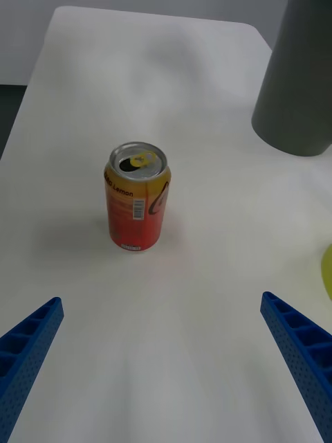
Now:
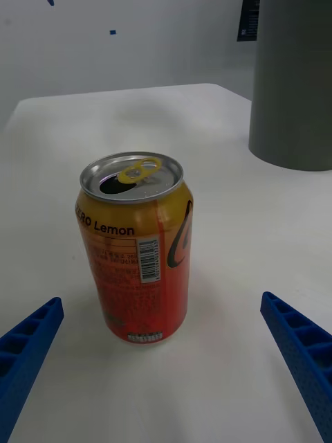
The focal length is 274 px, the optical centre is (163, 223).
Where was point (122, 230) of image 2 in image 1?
[127, 192]
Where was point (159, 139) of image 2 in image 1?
[179, 89]
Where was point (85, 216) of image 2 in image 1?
[109, 179]
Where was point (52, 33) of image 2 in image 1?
out of view
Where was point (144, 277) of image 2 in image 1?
[134, 216]
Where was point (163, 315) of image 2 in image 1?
[142, 237]
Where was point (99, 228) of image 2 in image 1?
[115, 188]
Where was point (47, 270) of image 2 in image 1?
[76, 192]
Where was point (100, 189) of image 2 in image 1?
[119, 166]
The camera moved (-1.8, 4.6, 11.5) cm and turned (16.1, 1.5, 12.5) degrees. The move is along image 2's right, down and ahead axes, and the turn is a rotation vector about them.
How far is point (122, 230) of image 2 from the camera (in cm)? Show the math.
Match in image 1: (127, 192)
Lens distortion: small
With the camera's turn undone = (127, 192) rotated by (-16.1, -1.5, -12.5) degrees = (122, 279)
Shift in y = 279 − 230 = 49 px
Pixels from centre = 279 − 223 = 56 px
Depth = (focal length × move down − pixels from centre × move ahead) ÷ shift = (274 × 4.6 − 56 × 11.5) ÷ 49 = (1260.4 − 644) ÷ 49 = 616.4 ÷ 49 = 12.6 cm
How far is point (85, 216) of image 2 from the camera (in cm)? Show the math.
Match in image 1: (109, 179)
Lens distortion: small
With the camera's turn undone = (109, 179) rotated by (-16.1, -1.5, -12.5) degrees = (102, 270)
Shift in y = 270 − 216 = 54 px
Pixels from centre = 270 − 223 = 47 px
Depth = (focal length × move down − pixels from centre × move ahead) ÷ shift = (274 × 4.6 − 47 × 11.5) ÷ 54 = (1260.4 − 540.5) ÷ 54 = 719.9 ÷ 54 = 13.3 cm
